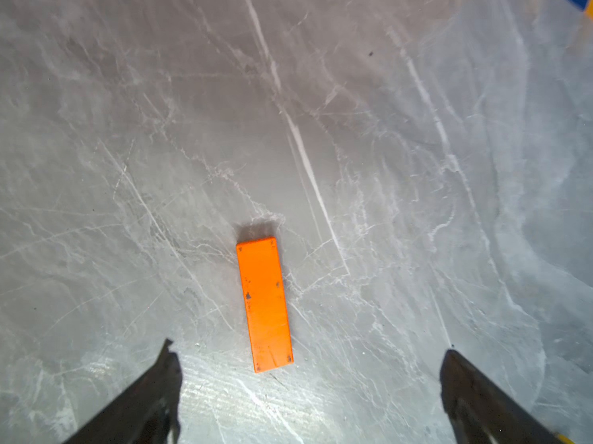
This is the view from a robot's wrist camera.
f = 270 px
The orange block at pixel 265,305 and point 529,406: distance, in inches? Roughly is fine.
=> 12 in.
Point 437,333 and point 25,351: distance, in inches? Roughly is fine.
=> 12 in.
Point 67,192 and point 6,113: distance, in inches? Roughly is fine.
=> 2 in.
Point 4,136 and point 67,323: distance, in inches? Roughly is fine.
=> 5 in.
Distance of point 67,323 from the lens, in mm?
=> 192 mm.
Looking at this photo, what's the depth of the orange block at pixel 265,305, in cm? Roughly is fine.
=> 20 cm.
